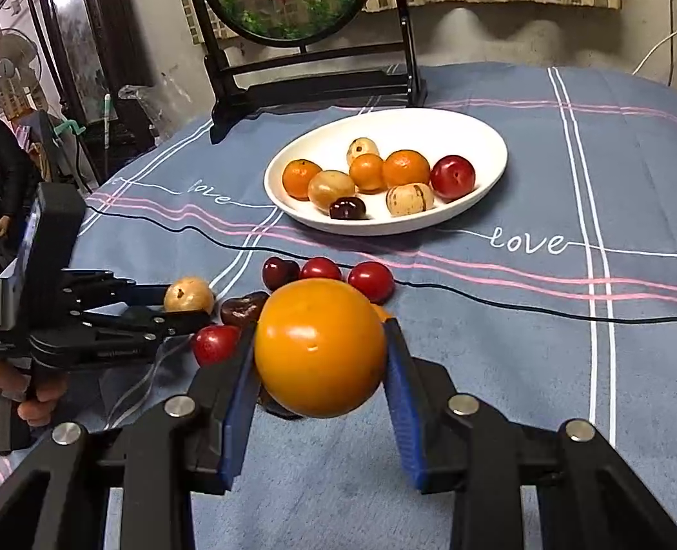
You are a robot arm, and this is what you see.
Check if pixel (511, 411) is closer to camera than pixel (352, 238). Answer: yep
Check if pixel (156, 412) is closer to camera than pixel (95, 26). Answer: yep
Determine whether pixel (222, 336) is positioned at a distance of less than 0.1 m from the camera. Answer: nope
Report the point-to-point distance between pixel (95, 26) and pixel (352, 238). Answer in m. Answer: roughly 1.641 m
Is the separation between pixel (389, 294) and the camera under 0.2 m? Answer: nope
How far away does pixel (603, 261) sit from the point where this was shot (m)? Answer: roughly 0.255 m
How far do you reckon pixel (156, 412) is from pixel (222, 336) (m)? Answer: roughly 0.183 m
